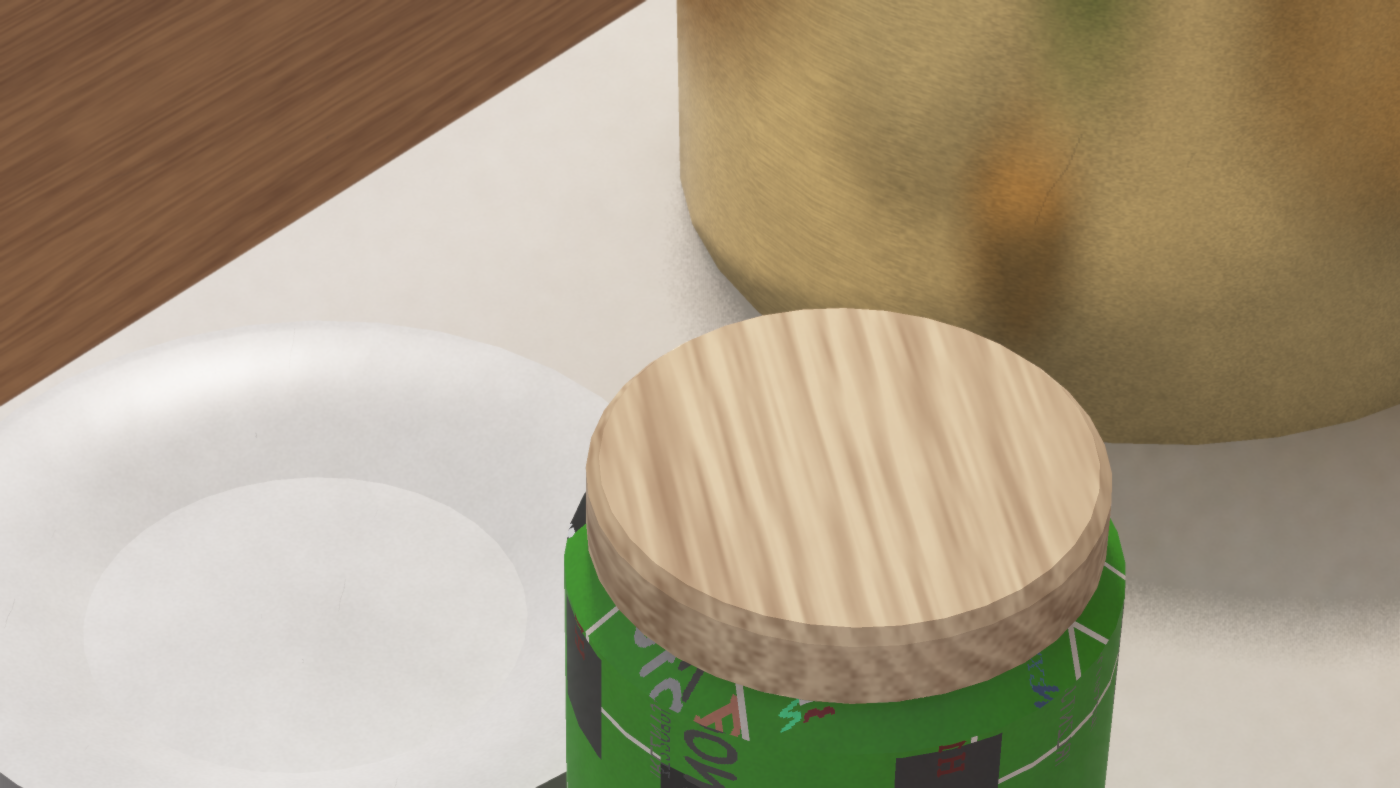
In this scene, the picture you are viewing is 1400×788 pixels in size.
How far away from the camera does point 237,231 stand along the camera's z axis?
2.24 meters

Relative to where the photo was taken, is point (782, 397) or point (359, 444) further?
point (359, 444)

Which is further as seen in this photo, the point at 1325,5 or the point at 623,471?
the point at 1325,5

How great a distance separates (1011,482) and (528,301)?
0.25 metres

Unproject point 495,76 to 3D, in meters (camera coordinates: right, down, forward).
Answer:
(-0.121, -0.188, 2.369)

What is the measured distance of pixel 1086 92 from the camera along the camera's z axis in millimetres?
746

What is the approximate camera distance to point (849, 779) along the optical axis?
586mm

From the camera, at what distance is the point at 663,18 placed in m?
0.92

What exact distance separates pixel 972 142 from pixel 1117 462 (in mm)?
76

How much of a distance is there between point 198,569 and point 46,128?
159.8 cm

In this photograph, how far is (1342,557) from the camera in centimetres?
77.3

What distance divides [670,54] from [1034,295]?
6.19 inches

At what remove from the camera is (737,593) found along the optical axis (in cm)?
58.0

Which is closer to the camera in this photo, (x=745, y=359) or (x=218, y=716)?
(x=745, y=359)

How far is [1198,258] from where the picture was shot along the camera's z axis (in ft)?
2.52

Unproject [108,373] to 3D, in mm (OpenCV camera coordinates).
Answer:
(-116, -4, 784)

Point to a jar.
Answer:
[842,567]

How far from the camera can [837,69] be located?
772mm
